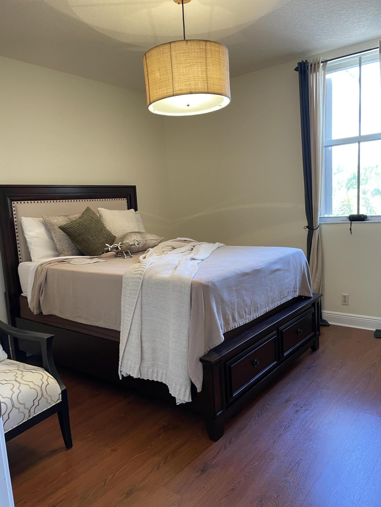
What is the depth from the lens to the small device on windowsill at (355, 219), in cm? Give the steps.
Opposite edges: (349, 231), (366, 215)
Real size across the line of sight ≈ 23.3 cm
Size in pixels = sqrt((366 - 349)^2 + (231 - 215)^2) = 23 px
Focal length ≈ 380 px
Depth = focal length * real size / size in pixels = 380 * 23.3 / 23 = 385.0 cm
